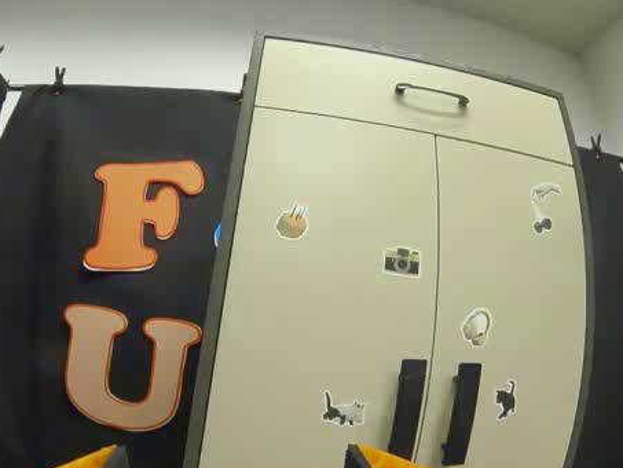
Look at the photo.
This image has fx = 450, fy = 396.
From where this photo was taken, how far away is the spot at (209,94)?
[1] 419 cm [2] 217 cm [3] 112 cm
Answer: 3
From where this photo was taken, how far away is the spot at (429,15)?
[1] 192 cm [2] 396 cm
Answer: 1
From where this photo was taken, how far away is the spot at (259,189)?
[1] 31 cm [2] 83 cm [3] 51 cm [4] 136 cm
Answer: 3
From where this photo was taken, how far away is the spot at (241,48)?
[1] 165 cm [2] 95 cm [3] 54 cm
Answer: 1
From where this photo was taken, how far away is the spot at (102,435)?
[1] 82 cm [2] 41 cm [3] 337 cm [4] 166 cm
Answer: 1
